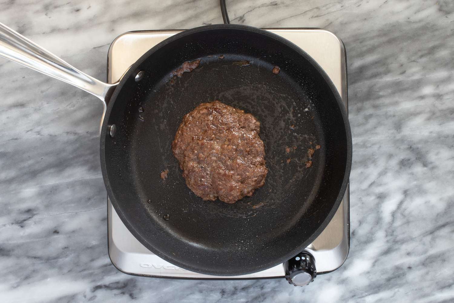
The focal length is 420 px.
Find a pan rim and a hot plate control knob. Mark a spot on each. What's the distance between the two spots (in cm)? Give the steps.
Pan rim: pixel (261, 265), depth ≈ 41.6 cm
Hot plate control knob: pixel (300, 269), depth ≈ 42.1 cm
Offset in the image plane ≈ 3.9 cm
Depth offset = 42.1 − 41.6 = 0.5 cm
Total distance = √(offset in the image plane² + depth offset²) = √(3.9² + 0.5²) = 3.9 cm
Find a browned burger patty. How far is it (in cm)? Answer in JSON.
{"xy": [220, 152], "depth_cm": 45.7}
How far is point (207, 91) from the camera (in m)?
0.474
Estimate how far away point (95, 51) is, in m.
0.499
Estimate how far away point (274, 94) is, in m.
0.473
